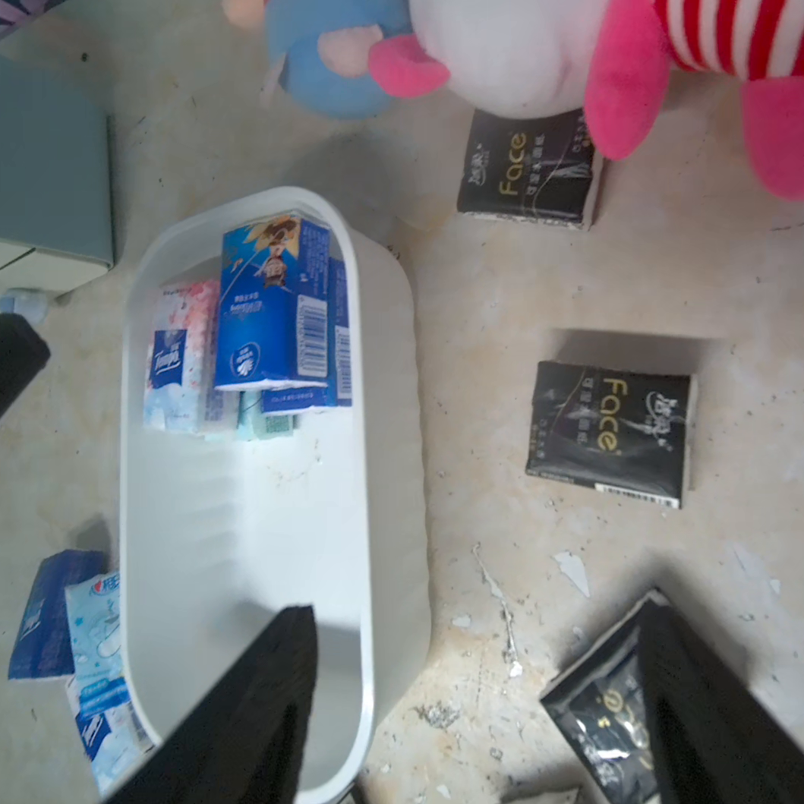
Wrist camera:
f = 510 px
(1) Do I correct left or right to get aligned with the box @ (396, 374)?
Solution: Left
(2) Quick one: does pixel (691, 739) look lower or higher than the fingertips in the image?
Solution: Lower
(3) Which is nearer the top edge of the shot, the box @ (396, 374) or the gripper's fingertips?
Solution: The box @ (396, 374)
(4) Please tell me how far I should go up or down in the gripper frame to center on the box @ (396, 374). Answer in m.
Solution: Down 0.030 metres
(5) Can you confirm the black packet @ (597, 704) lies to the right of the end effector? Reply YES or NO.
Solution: YES
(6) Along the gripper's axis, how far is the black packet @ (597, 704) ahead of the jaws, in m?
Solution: Around 0.055 metres
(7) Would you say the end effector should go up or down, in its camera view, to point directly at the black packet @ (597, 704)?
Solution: Down
